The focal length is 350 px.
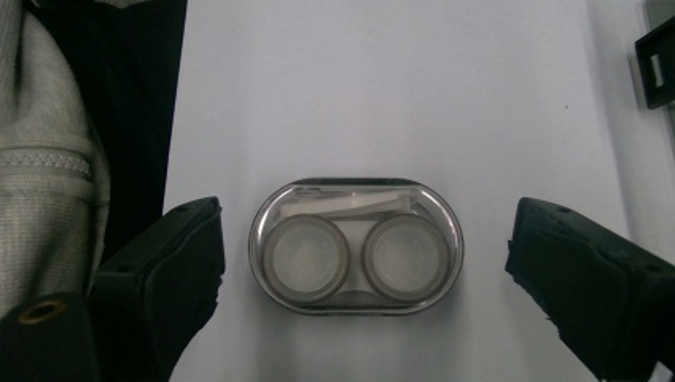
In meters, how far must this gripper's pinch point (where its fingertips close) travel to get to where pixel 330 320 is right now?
0.04

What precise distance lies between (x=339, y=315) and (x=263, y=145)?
0.07 meters

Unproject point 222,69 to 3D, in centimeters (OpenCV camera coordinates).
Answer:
(-4.4, -4.7, 13.4)

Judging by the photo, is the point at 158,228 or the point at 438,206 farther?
the point at 438,206

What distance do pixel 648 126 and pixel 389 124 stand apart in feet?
0.32

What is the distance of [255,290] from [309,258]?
1.12 inches

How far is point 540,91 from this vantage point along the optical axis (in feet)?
0.43

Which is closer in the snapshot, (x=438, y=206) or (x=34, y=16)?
(x=438, y=206)

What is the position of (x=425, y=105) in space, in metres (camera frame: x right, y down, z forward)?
(0.034, -0.032, 0.131)

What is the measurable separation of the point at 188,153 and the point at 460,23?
4.64 inches

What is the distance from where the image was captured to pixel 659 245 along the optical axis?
12.0 centimetres

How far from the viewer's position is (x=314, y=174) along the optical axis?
0.411ft

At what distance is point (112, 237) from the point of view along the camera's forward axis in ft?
0.61

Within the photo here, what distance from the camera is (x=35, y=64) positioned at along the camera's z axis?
0.562ft

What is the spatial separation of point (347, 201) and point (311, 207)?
0.037 ft

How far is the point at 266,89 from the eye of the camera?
13.2cm

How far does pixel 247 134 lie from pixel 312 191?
4.0 cm

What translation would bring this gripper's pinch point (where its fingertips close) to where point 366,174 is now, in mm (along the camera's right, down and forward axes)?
(2, -13, 13)

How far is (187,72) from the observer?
0.437 ft

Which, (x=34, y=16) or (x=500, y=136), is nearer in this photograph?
(x=500, y=136)

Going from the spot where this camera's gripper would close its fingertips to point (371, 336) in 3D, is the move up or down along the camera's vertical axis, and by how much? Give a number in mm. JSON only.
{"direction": "down", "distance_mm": 42}

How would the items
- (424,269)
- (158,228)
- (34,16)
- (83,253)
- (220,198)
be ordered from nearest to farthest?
(158,228)
(424,269)
(220,198)
(83,253)
(34,16)

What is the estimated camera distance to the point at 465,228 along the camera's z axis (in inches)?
4.78

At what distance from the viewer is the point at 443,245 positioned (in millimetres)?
102

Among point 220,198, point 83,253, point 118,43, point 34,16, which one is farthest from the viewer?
point 118,43

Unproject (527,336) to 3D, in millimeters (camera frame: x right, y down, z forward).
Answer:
(63, 48, 114)

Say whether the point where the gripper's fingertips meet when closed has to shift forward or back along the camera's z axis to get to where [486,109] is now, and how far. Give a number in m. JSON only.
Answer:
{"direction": "forward", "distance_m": 0.018}
